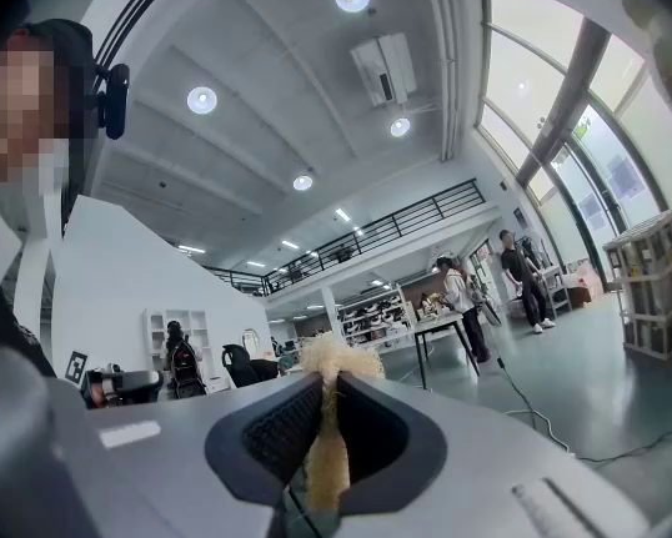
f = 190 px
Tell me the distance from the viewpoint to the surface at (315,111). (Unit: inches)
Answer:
around 151.3 inches
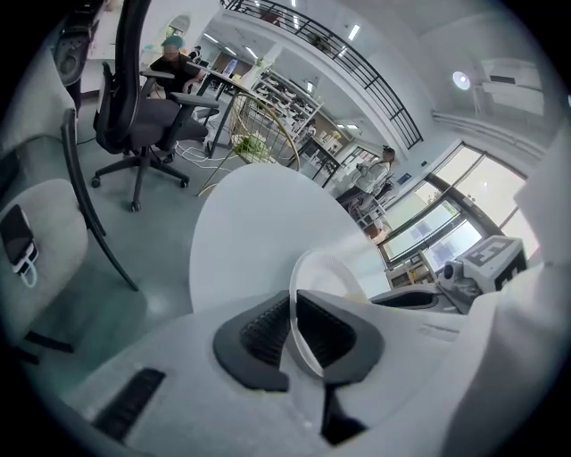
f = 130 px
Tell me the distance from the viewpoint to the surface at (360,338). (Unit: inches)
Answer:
around 3.4 inches
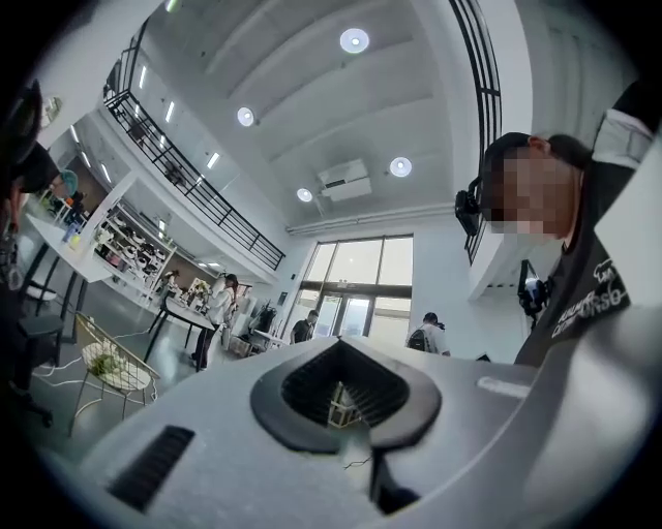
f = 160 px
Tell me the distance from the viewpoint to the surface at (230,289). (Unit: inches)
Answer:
around 84.5 inches
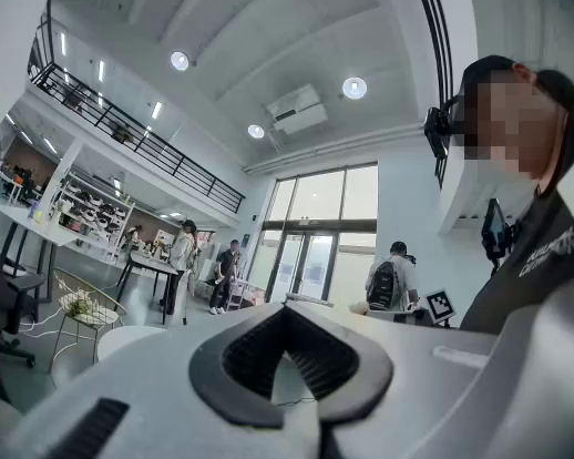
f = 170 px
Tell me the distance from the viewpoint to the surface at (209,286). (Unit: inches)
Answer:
around 149.6 inches
